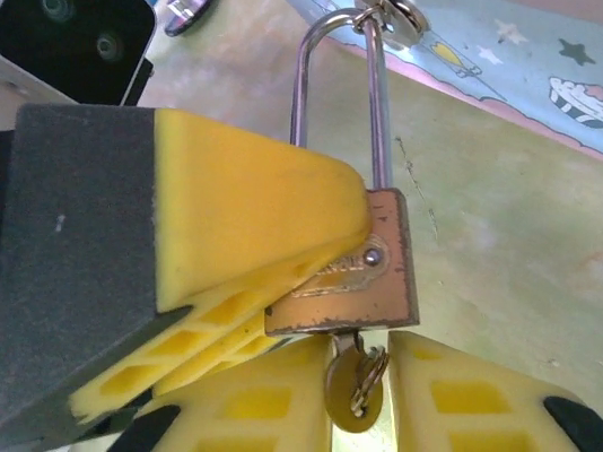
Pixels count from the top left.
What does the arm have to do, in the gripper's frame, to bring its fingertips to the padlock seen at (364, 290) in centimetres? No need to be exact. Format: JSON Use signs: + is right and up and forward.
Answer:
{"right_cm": 0, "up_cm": 2, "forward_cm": 0}
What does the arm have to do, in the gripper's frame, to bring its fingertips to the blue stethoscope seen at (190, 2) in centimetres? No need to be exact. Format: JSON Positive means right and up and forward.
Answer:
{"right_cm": -10, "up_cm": 6, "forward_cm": 23}
